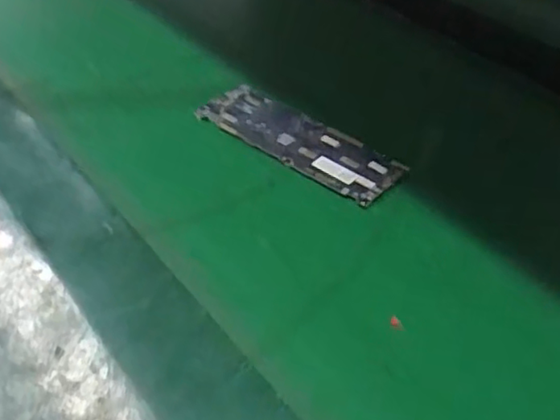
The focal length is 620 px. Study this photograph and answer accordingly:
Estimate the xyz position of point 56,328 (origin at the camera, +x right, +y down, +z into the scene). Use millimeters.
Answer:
(-97, 51, 270)

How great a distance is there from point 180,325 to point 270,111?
16.9 cm

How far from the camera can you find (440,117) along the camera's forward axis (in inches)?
27.70

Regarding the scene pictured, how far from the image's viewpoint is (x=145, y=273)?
266mm

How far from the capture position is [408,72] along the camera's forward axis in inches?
24.82

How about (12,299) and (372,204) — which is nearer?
(12,299)

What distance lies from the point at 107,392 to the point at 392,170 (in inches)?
7.21

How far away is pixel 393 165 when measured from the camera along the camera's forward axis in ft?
1.131

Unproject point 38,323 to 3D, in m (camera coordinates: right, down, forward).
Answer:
(-0.106, 0.049, 0.272)

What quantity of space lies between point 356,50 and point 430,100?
0.318ft

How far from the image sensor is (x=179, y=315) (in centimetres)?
25.4

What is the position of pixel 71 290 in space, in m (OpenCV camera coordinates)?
(-0.088, 0.034, 0.264)

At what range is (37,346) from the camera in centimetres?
27.4

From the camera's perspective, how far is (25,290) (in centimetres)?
27.2

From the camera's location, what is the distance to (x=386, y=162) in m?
0.346

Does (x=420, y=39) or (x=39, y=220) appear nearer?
(x=39, y=220)

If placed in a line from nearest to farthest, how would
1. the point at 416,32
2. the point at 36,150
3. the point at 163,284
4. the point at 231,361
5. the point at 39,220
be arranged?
the point at 231,361
the point at 163,284
the point at 39,220
the point at 36,150
the point at 416,32

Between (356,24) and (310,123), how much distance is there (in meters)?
0.272

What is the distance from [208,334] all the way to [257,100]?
0.183 meters

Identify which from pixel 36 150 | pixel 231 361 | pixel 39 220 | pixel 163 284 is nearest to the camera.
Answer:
pixel 231 361

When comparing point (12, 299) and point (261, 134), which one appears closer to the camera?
point (12, 299)

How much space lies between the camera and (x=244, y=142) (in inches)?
14.12

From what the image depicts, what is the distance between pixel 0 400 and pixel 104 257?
0.079m
